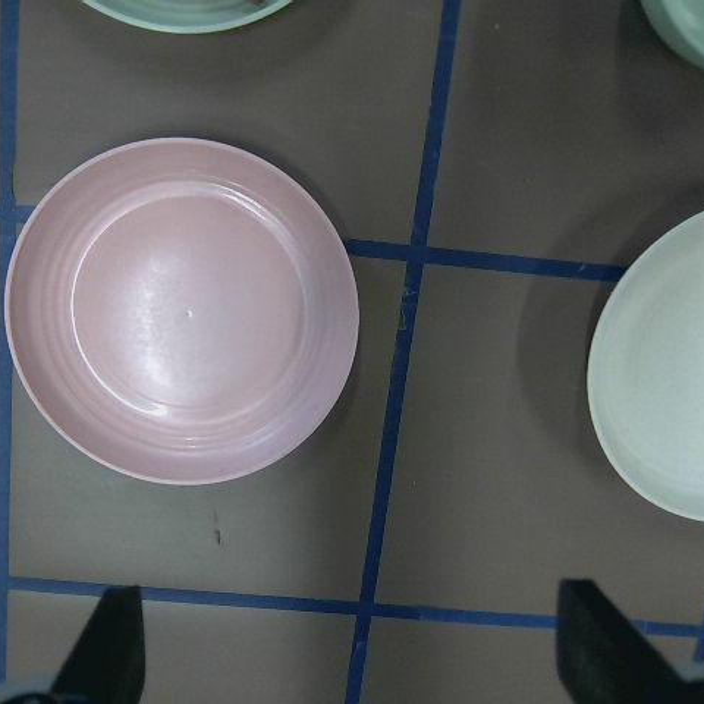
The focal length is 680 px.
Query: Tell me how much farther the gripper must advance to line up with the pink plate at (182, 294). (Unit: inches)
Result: Something like 10.3 in.
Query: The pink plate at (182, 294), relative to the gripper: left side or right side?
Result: I'd say left.
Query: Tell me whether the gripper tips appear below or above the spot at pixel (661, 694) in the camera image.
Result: In the camera image, the gripper tips are above the spot at pixel (661, 694).
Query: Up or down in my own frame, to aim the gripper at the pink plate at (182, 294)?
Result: Shift up.
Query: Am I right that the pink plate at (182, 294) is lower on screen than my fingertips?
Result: No.
